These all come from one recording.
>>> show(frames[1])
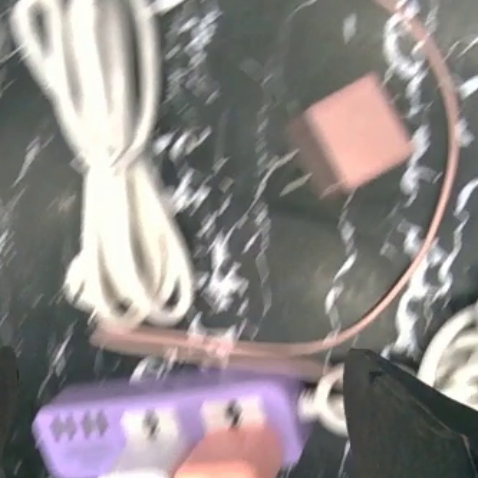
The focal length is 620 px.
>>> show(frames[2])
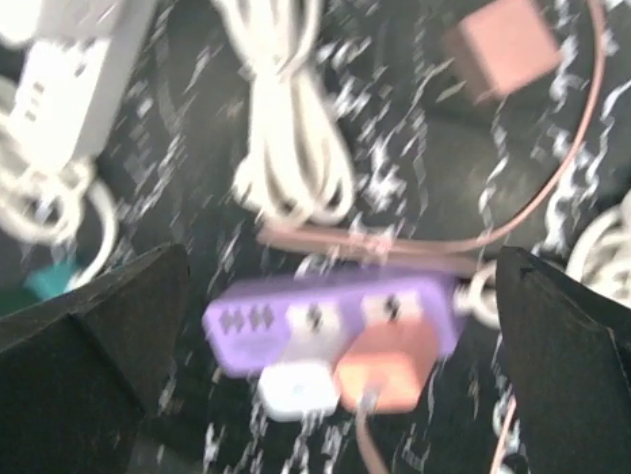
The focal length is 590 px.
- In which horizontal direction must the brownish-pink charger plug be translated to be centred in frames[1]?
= left
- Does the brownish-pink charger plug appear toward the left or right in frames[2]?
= right
